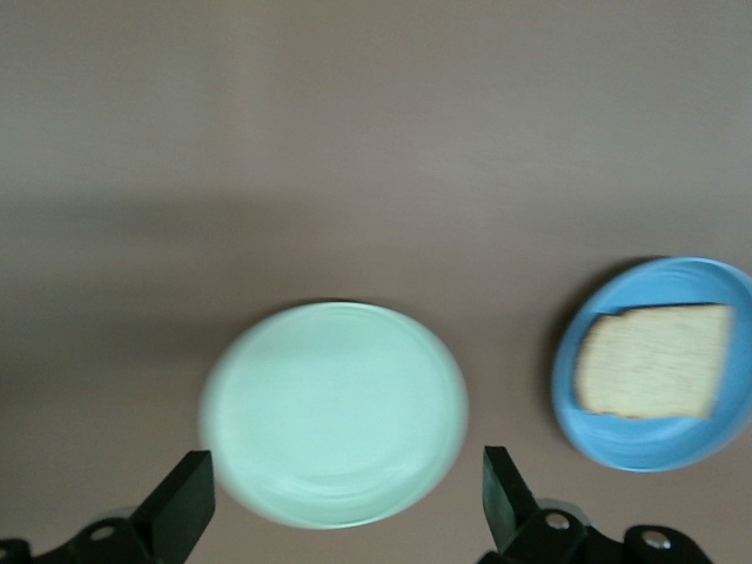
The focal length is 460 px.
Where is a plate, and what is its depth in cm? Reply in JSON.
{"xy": [333, 420], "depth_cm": 38.3}
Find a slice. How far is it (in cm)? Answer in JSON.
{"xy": [651, 361], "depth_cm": 39.6}
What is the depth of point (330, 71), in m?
0.326
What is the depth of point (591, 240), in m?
0.380
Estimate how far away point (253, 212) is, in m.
0.343
